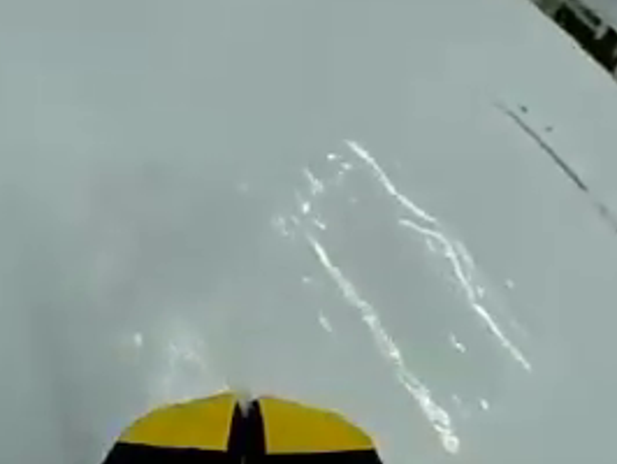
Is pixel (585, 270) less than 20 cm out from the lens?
No.

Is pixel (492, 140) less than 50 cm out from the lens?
Yes.

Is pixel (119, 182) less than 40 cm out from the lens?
Yes.

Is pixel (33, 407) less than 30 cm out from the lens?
Yes.

